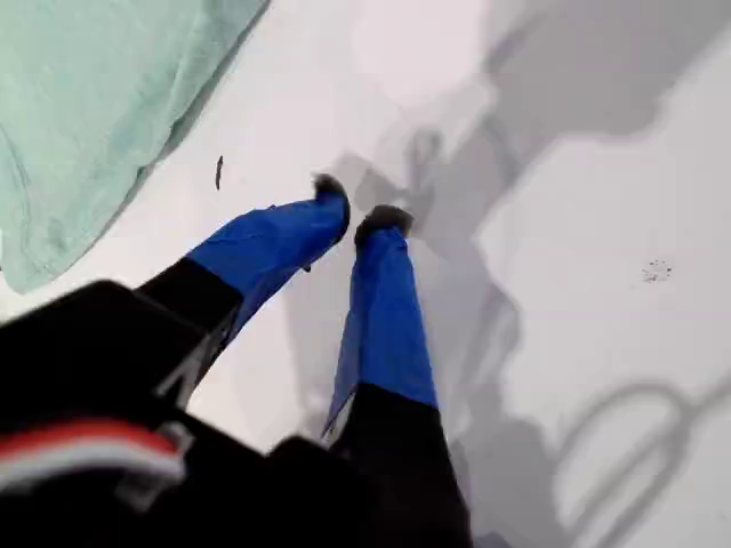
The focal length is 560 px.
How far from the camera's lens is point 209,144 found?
22.5 cm

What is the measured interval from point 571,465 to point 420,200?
103mm

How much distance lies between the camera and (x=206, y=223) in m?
0.233

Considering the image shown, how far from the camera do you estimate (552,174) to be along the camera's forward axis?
0.174m

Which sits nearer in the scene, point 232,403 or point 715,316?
point 715,316

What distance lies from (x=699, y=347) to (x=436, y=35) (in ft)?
0.407

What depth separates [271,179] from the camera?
216mm

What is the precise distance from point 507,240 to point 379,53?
0.076m

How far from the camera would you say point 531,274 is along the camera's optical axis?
0.601 ft

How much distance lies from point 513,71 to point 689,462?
0.432 feet

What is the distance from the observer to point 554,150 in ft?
0.565

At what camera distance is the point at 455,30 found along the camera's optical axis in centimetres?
17.8

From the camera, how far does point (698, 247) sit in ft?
0.527

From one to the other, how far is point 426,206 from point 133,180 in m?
0.130

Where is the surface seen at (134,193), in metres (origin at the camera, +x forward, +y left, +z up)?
(0.245, 0.099, 0.035)

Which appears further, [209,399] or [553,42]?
[209,399]

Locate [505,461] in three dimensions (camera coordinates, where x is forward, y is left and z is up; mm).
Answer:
(200, -51, -67)

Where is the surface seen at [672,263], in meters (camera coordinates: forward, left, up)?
(0.165, -0.090, 0.003)

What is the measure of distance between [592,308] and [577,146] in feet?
0.166

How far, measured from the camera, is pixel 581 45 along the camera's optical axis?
0.163m
